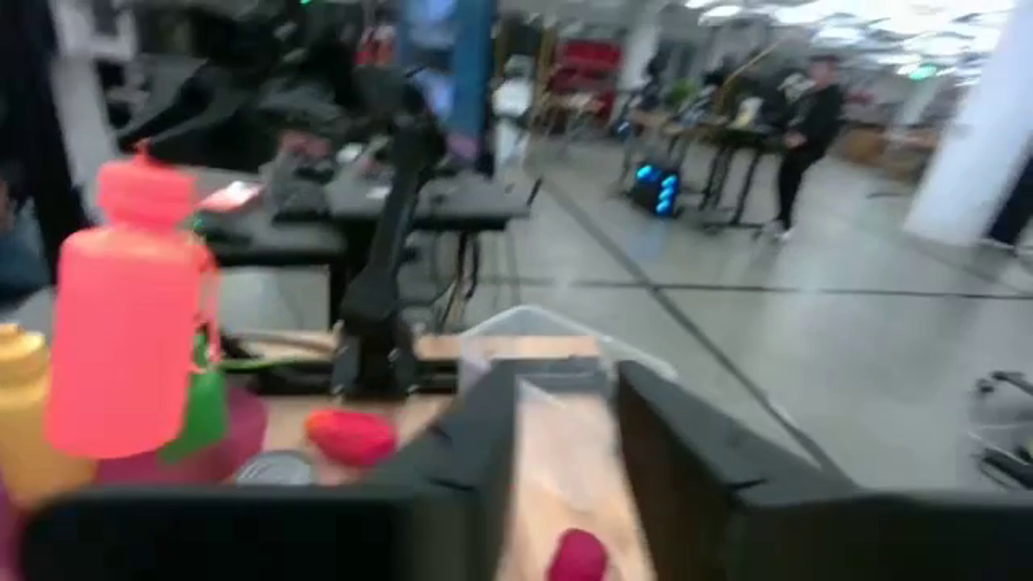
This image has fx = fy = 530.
Where should a robot be, right or left of the green bottle at (205, 418), to pull it away from the side edge of the picture it's nearest?
right

To push the dark jacket at (819, 105) away from the yellow bottle at (41, 473), should I put my hand on the left or right side of the dark jacket at (819, 105), as seen from the camera?
left

Suppose a bug flipped the camera feed horizontally. Would the green bottle at (205, 418) then show up to the right or left of the dark jacket at (819, 105)?
right

Ranking the objects by how close they appear to the image's bottom edge, closest first, does the yellow bottle at (41, 473) rank above the dark jacket at (819, 105)?
yes

To move the yellow bottle at (41, 473) toward the middle of the image, do I slide it right or left?
right

If a flash went off at the camera, which object would its light reach first, the dark jacket at (819, 105) or the green bottle at (205, 418)?
the green bottle

